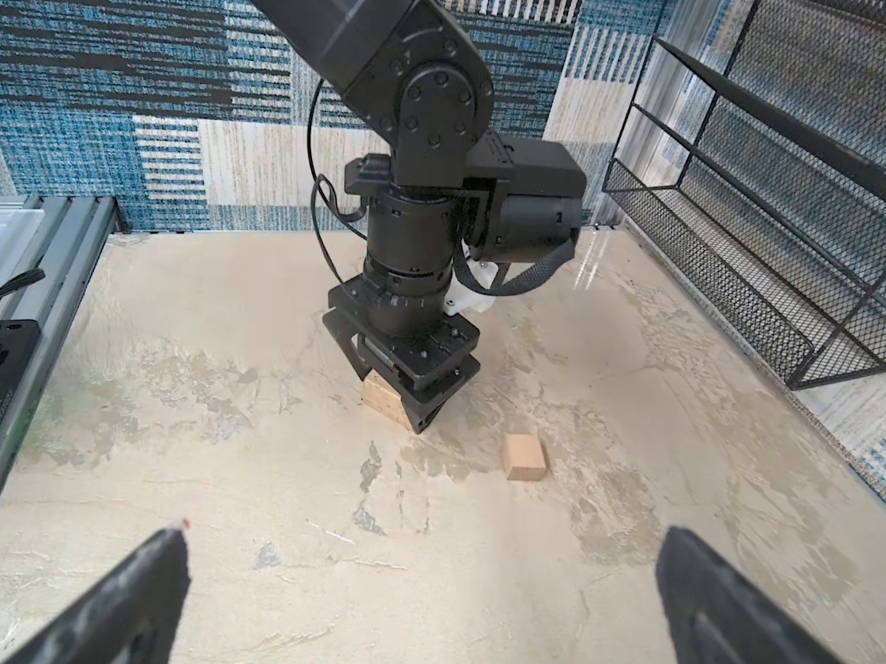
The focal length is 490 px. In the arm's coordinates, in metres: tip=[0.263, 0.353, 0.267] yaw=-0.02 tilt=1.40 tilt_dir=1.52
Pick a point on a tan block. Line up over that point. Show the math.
Tan block: at (525, 463)
Going straight down, the gripper lands: below the picture
Offset right in the picture ≈ 0.123 m
Offset up in the picture ≈ 0.187 m
Picture right, in the arm's axes = (cos(yaw), sin(yaw)) = (cos(-0.02), sin(-0.02)) = (1.000, -0.020)
Picture up, in the arm's axes = (-sin(yaw), cos(yaw)) = (0.020, 1.000)
Move = offset right × picture right + offset up × picture up = 0.123 × (1.000, -0.020) + 0.187 × (0.020, 1.000) = (0.127, 0.185) m
Goal = tip + move = (0.263, 0.353) + (0.127, 0.185) = (0.390, 0.538) m
Distance to move = √(0.127² + 0.185²) = 0.224 m
Already lined up (within 0.02 m)? 0.224 ≥ 0.02, so no
